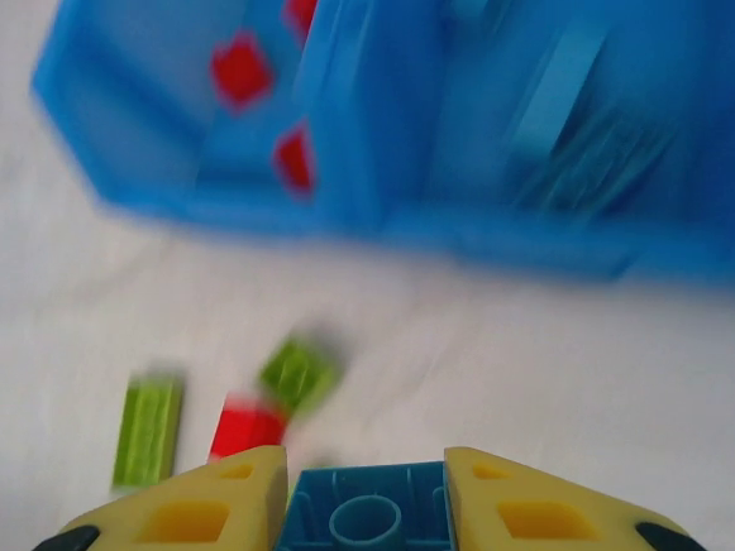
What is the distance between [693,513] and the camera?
0.207 meters

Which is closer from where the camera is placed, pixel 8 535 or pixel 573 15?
pixel 573 15

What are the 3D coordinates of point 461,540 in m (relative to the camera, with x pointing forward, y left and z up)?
(0.068, -0.013, -0.037)

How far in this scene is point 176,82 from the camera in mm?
297

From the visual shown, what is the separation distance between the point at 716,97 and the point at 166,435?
1.034 ft

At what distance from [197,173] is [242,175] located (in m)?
0.033

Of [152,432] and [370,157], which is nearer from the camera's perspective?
[370,157]

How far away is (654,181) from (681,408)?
0.339 ft

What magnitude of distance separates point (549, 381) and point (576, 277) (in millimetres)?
50

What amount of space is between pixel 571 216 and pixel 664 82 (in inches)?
3.60

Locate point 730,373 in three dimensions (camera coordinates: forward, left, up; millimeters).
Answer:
(216, -157, -42)

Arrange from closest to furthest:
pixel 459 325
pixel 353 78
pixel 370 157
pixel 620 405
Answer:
pixel 353 78
pixel 370 157
pixel 620 405
pixel 459 325

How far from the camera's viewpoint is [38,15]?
42.1 centimetres

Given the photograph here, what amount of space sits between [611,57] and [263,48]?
0.700 feet

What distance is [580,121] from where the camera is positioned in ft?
0.803

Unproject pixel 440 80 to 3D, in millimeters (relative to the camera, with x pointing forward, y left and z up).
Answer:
(277, -40, 108)

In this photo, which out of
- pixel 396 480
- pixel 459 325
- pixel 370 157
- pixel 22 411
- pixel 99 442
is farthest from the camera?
pixel 22 411

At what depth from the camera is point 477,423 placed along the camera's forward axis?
0.784 ft

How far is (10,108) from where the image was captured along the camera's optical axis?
1.314ft

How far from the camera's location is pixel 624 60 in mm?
261

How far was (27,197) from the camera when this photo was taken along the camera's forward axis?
36.9cm

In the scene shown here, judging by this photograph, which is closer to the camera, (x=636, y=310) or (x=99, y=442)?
(x=636, y=310)

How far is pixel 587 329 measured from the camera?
0.775 feet
